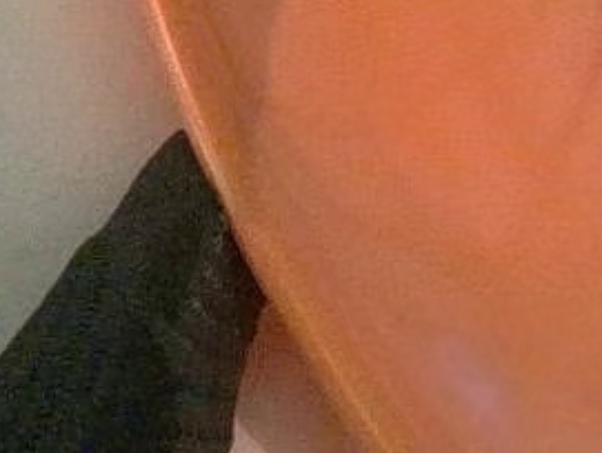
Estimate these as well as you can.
<question>How far does the camera sit from pixel (14, 345)? No need to be exact.</question>
<answer>7 cm.</answer>
<question>how far away is pixel (583, 21) from the camera in this shot
No need to be exact.</question>
<answer>20 cm.</answer>
<question>I'd like the distance from the camera to pixel (529, 167). No need to be exact.</question>
<answer>16 cm.</answer>
<question>Given 3 cm, is pixel (127, 414) nearer the camera than that?</question>
<answer>Nope.</answer>
